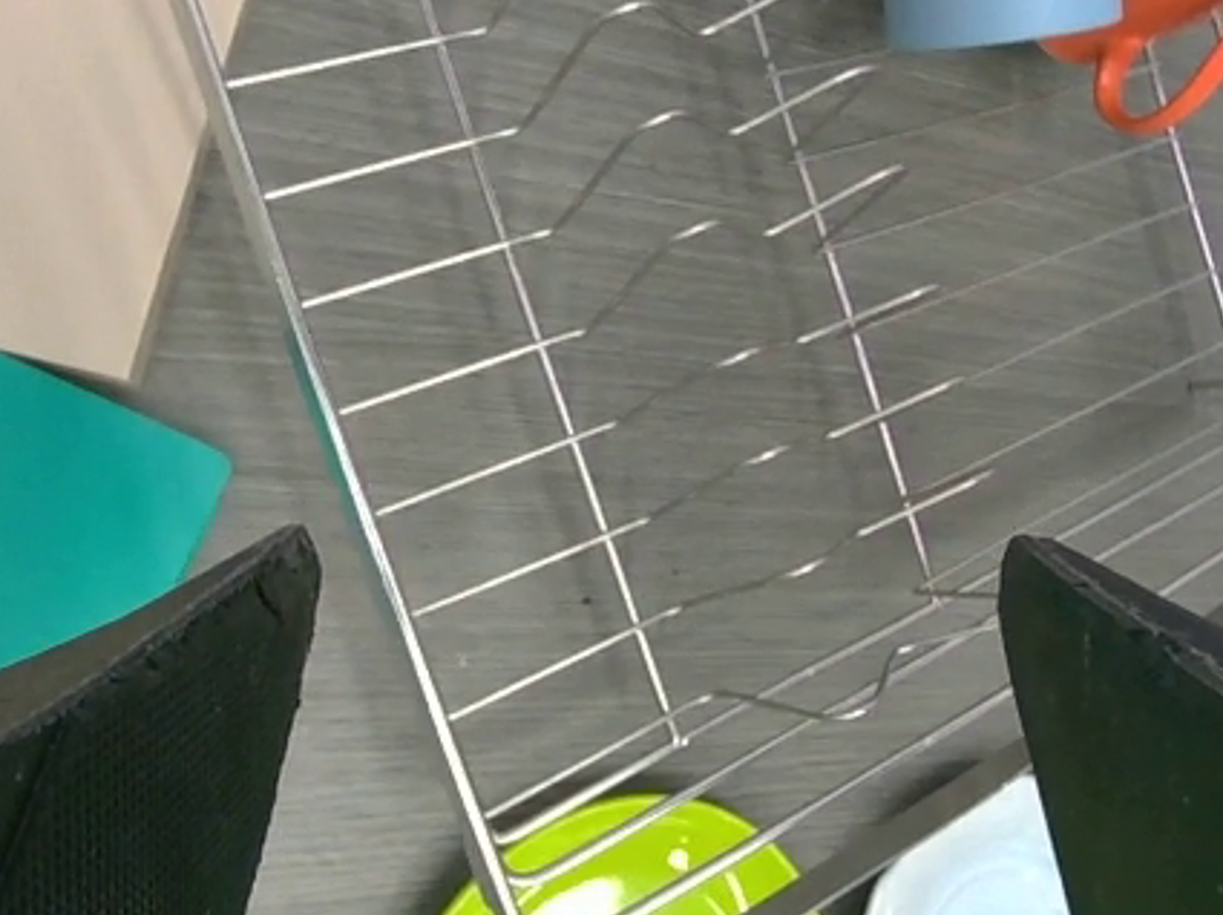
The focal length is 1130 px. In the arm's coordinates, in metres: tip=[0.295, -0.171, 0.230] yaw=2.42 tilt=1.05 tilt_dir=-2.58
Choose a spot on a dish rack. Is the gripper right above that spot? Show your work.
Dish rack: at (709, 315)
Going straight down, the gripper lands at: (361, 547)
Offset right in the picture ≈ 0.115 m
Offset up in the picture ≈ 0.080 m
Picture right, in the arm's axes = (cos(yaw), sin(yaw)) = (cos(2.42), sin(2.42)) = (-0.751, 0.661)
Picture up, in the arm's axes = (-sin(yaw), cos(yaw)) = (-0.661, -0.751)
Move = offset right · picture right + offset up · picture up = 0.115 · (-0.751, 0.661) + 0.080 · (-0.661, -0.751) = (-0.139, 0.016) m
New position = tip + move = (0.295, -0.171) + (-0.139, 0.016) = (0.156, -0.155) m
Distance to move = √((-0.139)² + 0.016²) = 0.140 m
Lined up (within 0.02 m)? 0.140 ≥ 0.02, so no
